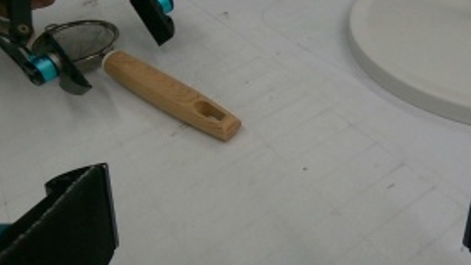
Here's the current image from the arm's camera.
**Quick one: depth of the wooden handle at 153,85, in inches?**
9.4

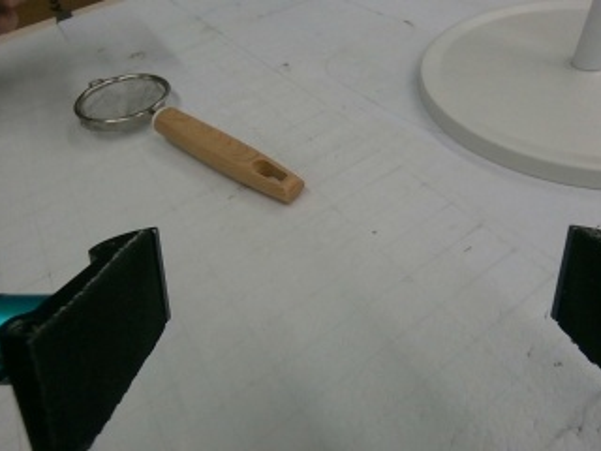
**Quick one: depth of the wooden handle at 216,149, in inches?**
9.4

